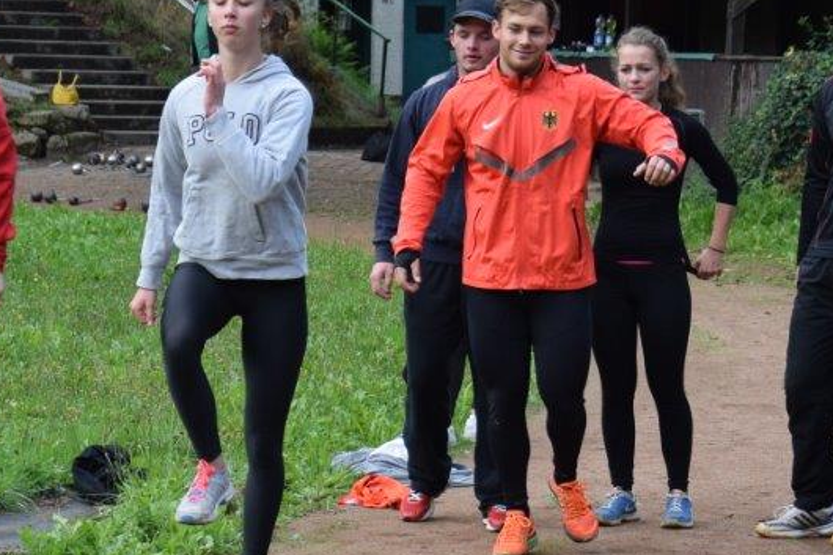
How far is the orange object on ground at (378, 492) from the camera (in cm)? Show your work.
Endpoints: (338, 504), (408, 488)
True span ≈ 30.9 cm
Span in the image = √((408 − 338)² + (504 − 488)²) = 72 px
Focal length ≈ 2020 px
Distance = focal length × true span / span in the image = 2020 × 30.9 / 72 = 866.9 cm
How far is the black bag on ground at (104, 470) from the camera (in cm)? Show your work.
Endpoints: (70, 469), (129, 469)
True span ≈ 25.1 cm
Span in the image = 129 − 70 = 59 px
Distance = focal length × true span / span in the image = 2020 × 25.1 / 59 = 859.4 cm
